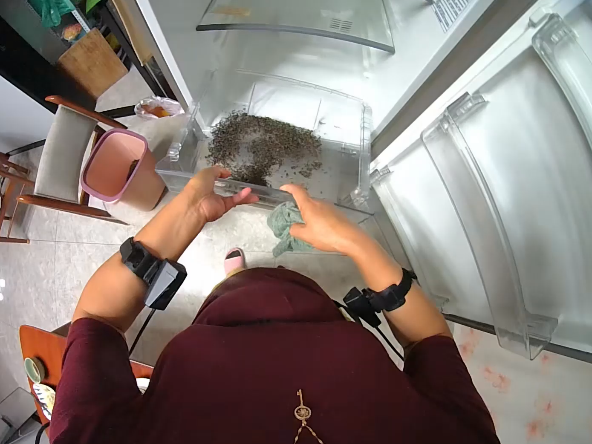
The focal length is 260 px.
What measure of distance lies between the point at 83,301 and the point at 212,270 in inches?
43.54

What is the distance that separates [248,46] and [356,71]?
353 millimetres

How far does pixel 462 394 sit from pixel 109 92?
2475mm

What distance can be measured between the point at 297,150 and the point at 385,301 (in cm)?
41.5

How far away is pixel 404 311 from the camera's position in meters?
0.34

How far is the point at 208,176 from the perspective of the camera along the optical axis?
0.38 meters

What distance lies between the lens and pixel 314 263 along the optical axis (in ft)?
4.66

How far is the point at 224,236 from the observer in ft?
4.51

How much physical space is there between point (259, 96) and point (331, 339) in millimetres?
648

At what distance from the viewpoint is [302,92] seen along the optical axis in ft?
2.13

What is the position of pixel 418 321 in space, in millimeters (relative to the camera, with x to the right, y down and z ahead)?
(186, 144, 340)

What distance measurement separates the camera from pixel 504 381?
0.83 metres

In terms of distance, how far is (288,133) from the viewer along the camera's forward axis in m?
0.63

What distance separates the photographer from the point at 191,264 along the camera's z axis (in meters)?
1.31

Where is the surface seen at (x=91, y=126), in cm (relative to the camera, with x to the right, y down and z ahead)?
(-84.4, -43.0, 79.7)

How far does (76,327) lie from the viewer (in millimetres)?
218

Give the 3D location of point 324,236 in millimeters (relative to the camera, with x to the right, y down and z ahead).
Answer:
(40, 20, 358)
